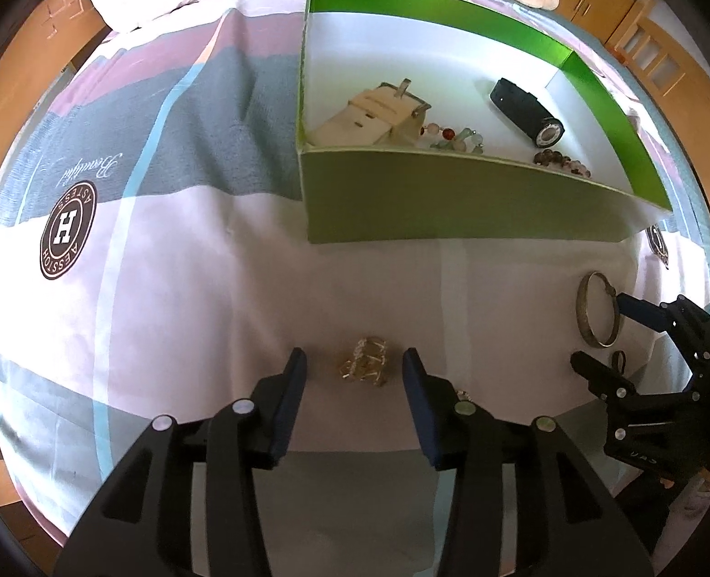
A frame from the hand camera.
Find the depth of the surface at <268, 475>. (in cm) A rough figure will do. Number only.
11
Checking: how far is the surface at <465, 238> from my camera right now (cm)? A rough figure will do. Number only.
15
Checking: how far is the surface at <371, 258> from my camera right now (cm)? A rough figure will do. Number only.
14
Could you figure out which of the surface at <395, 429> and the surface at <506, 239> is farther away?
surface at <506, 239>
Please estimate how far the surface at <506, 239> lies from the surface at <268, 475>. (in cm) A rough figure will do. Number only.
19
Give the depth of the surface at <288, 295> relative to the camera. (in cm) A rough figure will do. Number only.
13
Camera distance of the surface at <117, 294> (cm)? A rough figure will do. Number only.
12
